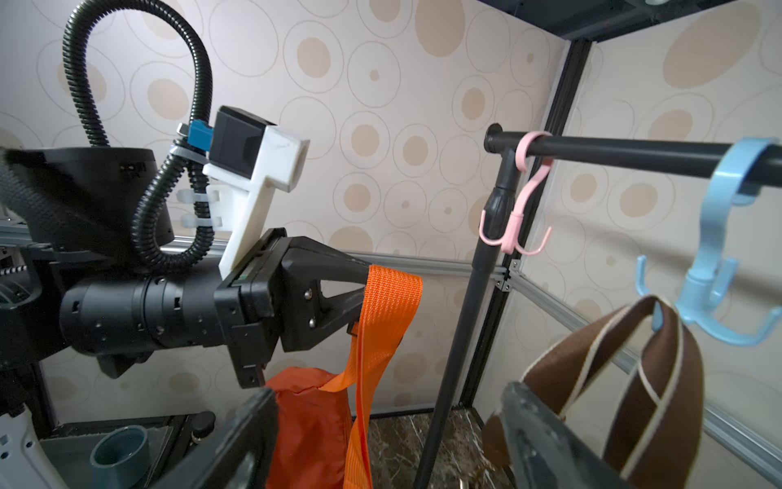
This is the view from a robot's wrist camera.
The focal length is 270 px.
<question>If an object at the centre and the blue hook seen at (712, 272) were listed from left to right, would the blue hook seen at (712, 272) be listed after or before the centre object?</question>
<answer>after</answer>
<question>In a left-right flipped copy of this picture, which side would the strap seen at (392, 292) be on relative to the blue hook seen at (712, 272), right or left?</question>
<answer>right</answer>
